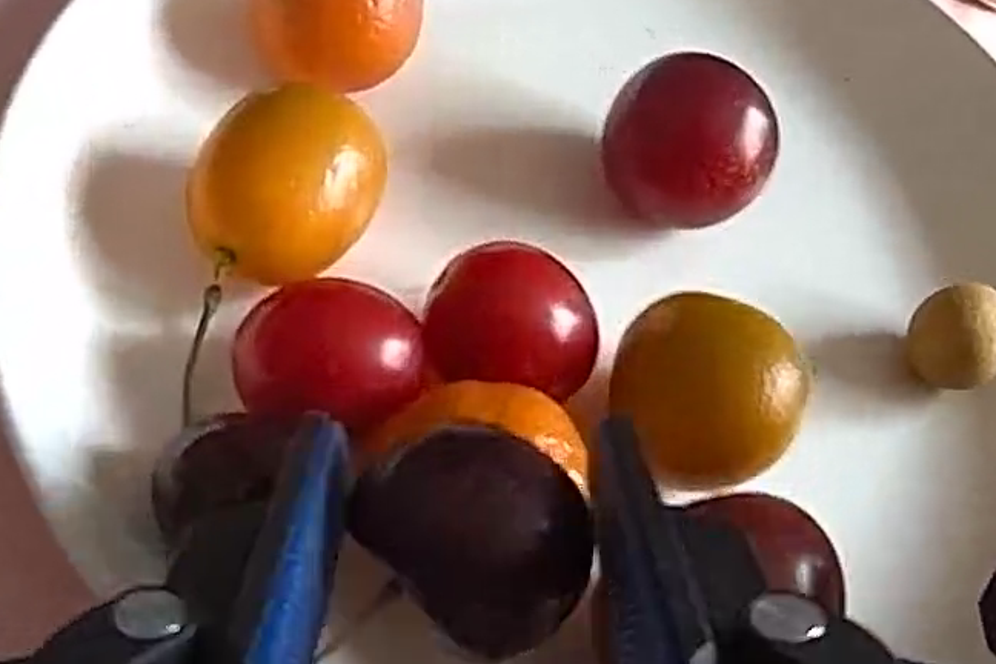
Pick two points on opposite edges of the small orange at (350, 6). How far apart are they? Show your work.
True span ≈ 3.8 cm
Endpoints: (249, 6), (421, 6)
Span in the image = 421 - 249 = 172 px
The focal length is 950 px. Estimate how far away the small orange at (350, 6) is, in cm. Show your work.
Distance from the camera = focal length × true span / span in the image = 950 × 3.8 / 172 = 21.0 cm
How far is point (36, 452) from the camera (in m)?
0.126
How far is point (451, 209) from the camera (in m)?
0.207
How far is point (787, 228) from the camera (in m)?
0.221
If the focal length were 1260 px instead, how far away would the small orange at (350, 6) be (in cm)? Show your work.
Distance from the camera = focal length × true span / span in the image = 1260 × 3.8 / 172 = 27.8 cm
